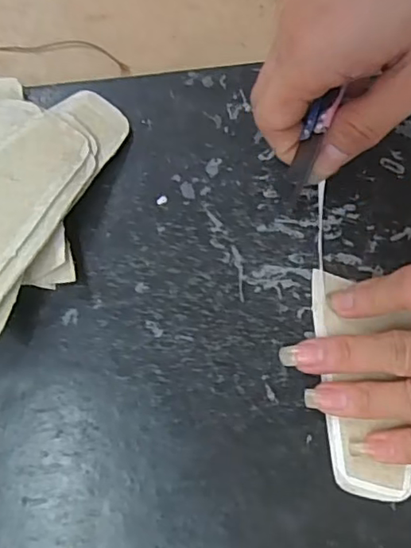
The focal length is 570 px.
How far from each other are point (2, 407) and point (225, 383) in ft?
0.31

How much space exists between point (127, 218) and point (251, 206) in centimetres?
5.9

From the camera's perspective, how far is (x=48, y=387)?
0.828 feet

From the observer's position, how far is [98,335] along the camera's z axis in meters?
0.26

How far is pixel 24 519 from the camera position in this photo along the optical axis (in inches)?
9.44

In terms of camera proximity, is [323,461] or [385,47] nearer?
[385,47]

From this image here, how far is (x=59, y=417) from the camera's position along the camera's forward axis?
24.9 centimetres

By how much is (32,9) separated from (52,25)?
0.02 meters

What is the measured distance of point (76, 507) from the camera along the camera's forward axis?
0.24 meters

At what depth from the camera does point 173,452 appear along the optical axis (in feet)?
0.80

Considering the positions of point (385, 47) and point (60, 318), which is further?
point (60, 318)

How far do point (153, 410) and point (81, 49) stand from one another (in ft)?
0.66

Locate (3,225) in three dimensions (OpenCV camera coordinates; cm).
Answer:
(-8.5, -2.2, 24.4)

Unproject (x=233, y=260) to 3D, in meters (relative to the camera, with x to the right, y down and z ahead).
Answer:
(0.013, -0.007, 0.263)

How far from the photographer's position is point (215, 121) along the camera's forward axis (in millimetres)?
279

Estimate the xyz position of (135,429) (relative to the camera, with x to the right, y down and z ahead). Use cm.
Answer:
(-2.9, 6.4, 24.8)

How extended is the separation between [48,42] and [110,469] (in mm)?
229

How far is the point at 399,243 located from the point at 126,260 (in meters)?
0.13

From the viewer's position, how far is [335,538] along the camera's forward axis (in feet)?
0.78

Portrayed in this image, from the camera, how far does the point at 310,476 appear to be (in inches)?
9.53
